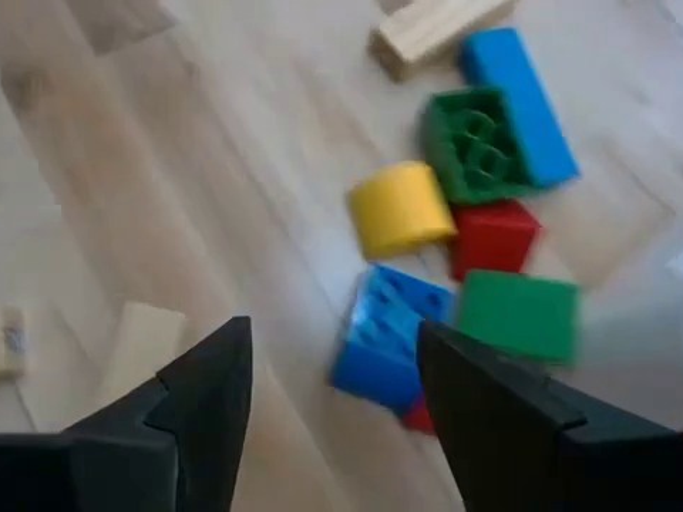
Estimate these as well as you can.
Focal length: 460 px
Query: To keep a tool well away from the green block seen at (518, 307), on which side of the yellow block seen at (397, 205) should it wait, right or left in the image?
Result: left
Query: Looking at a see-through print of this image from behind, is the yellow block seen at (397, 205) to the right or left of the green block seen at (518, 307)?
Result: right
